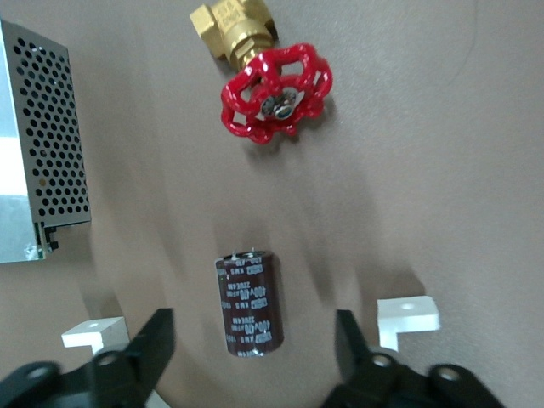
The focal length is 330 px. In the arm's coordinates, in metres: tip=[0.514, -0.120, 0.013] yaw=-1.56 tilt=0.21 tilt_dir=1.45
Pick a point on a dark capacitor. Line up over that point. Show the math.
Dark capacitor: at (247, 302)
Spot straight below the gripper: (254, 332)
Error right in the picture ≈ 0.000 m
Error up in the picture ≈ 0.019 m
Picture right, in the arm's axes = (cos(yaw), sin(yaw)) = (cos(-1.56), sin(-1.56)) = (0.011, -1.000)
Picture up, in the arm's axes = (-sin(yaw), cos(yaw)) = (1.000, 0.011)
Move = error right × picture right + error up × picture up = 0.000 × (0.011, -1.000) + 0.019 × (1.000, 0.011) = (0.019, 0.000) m
Target = tip + move = (0.514, -0.120) + (0.019, 0.000) = (0.533, -0.120) m
Distance to move = √(0.019² + 0.000²) = 0.019 m
Lined up before moving (within 0.02 m)? 0.019 < 0.02, so yes
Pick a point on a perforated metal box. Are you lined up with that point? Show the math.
Perforated metal box: at (43, 161)
Spot straight below the gripper: (254, 332)
Error right in the picture ≈ -0.114 m
Error up in the picture ≈ 0.089 m
Picture right, in the arm's axes = (cos(yaw), sin(yaw)) = (cos(-1.56), sin(-1.56)) = (0.011, -1.000)
Picture up, in the arm's axes = (-sin(yaw), cos(yaw)) = (1.000, 0.011)
Move = error right × picture right + error up × picture up = -0.114 × (0.011, -1.000) + 0.089 × (1.000, 0.011) = (0.088, 0.115) m
Target = tip + move = (0.514, -0.120) + (0.088, 0.115) = (0.602, -0.005) m
Distance to move = √(0.088² + 0.115²) = 0.145 m
Lined up (within 0.02 m)? 0.145 ≥ 0.02, so no
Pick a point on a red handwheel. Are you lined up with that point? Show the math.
Red handwheel: at (277, 93)
Spot straight below the gripper: (254, 332)
Error right in the picture ≈ 0.020 m
Error up in the picture ≈ 0.109 m
Picture right, in the arm's axes = (cos(yaw), sin(yaw)) = (cos(-1.56), sin(-1.56)) = (0.011, -1.000)
Picture up, in the arm's axes = (-sin(yaw), cos(yaw)) = (1.000, 0.011)
Move = error right × picture right + error up × picture up = 0.020 × (0.011, -1.000) + 0.109 × (1.000, 0.011) = (0.109, -0.019) m
Target = tip + move = (0.514, -0.120) + (0.109, -0.019) = (0.623, -0.139) m
Distance to move = √(0.109² + (-0.019)²) = 0.111 m
Lined up (within 0.02 m)? 0.111 ≥ 0.02, so no
